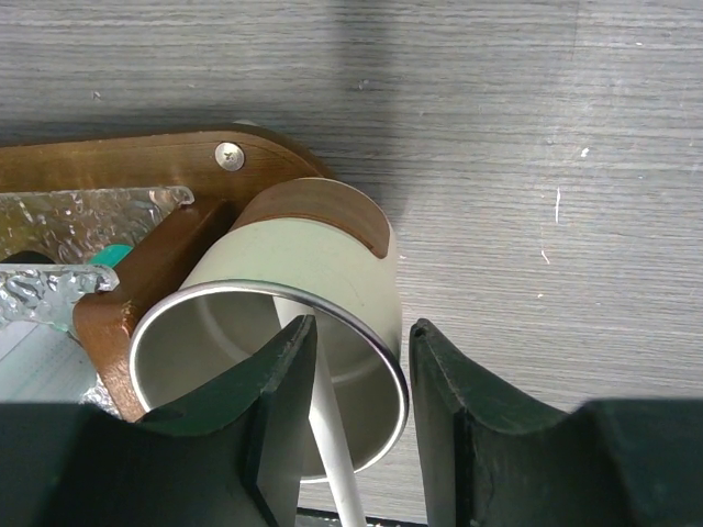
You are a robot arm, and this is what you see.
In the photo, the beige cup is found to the left of the gripper.
